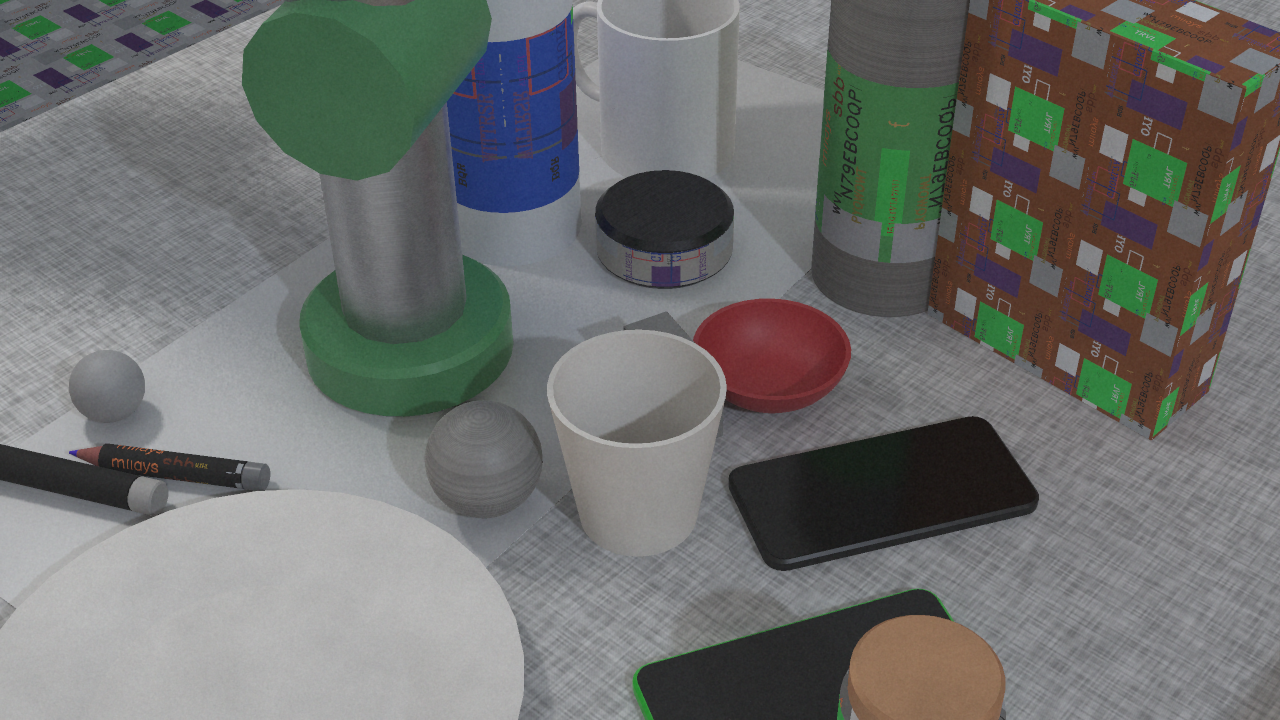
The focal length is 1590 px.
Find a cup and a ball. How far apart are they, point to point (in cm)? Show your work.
Cup: at (635, 409), depth: about 82.0 cm
Ball: at (483, 459), depth: about 78.0 cm
Difference across the image: about 7.8 cm
Depth difference = 82.0 - 78.0 = 4.0 cm
Straight-line distance = sqrt(difference across the image^2 + depth difference^2) = sqrt(7.8^2 + 4.0^2) = 8.8 cm
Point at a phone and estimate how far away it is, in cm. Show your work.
Location: (880, 492)
Edges: (745, 522), (1015, 459)
Size in pixels = sqrt((1015 - 745)^2 + (522 - 459)^2) = 277 px
Actual size: about 15.0 cm
Depth = focal length * actual size / size in pixels = 1590 * 15.0 / 277 = 86.1 cm
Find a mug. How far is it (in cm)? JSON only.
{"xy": [664, 83], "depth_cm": 100.2}
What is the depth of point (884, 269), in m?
0.920
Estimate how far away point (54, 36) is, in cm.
263.8
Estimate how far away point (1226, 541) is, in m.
0.803
